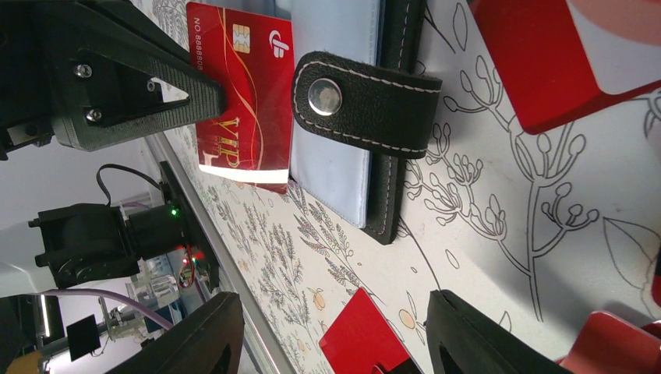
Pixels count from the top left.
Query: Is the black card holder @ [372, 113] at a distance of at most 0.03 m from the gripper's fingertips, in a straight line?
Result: No.
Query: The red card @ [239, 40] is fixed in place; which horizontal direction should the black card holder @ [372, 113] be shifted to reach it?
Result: Left.
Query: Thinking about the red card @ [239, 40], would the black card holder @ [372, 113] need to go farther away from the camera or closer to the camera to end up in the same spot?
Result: Farther.
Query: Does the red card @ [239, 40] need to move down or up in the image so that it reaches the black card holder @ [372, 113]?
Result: Down.
